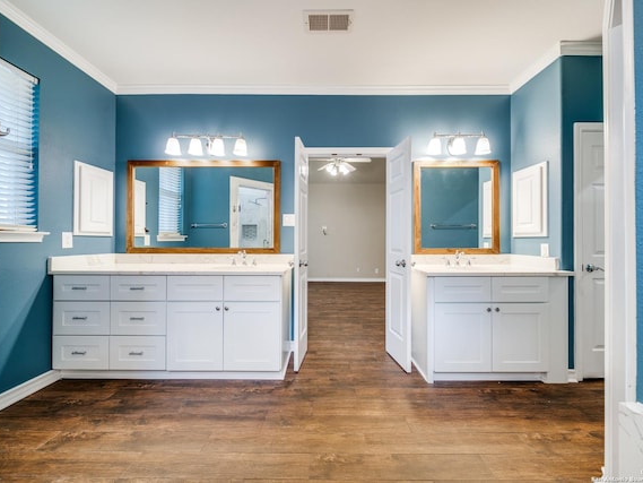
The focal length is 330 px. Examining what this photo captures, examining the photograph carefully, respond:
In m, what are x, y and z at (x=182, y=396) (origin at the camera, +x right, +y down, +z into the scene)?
(-0.95, 1.06, 2.31)

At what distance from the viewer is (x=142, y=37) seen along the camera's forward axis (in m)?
2.47

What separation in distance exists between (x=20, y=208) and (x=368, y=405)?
8.93 feet

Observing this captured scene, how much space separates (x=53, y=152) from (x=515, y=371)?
3.85 meters

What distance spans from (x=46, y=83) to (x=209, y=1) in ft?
4.61

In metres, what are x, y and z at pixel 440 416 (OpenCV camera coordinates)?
(0.73, 1.07, 2.03)

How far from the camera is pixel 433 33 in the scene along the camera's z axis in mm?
2372

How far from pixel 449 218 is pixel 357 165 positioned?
3562mm

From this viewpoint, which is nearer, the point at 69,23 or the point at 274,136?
the point at 69,23

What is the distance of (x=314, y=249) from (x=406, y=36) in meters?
5.87

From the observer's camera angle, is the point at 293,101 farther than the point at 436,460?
Yes

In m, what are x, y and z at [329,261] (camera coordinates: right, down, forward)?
(0.20, 0.48, 7.95)

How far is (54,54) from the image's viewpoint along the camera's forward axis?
253 cm

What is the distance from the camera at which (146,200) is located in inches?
128

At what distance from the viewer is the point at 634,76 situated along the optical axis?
56 centimetres

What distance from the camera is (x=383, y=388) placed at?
2413 mm

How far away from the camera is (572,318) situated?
256 cm

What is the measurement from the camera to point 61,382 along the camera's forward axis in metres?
2.55

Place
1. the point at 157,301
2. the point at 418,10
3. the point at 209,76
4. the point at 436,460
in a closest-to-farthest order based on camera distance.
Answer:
the point at 436,460 < the point at 418,10 < the point at 157,301 < the point at 209,76

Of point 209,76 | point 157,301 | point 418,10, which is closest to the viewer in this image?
point 418,10

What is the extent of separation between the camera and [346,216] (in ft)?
26.1

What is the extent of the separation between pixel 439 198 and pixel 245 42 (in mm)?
2142

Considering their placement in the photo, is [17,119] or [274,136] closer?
[17,119]
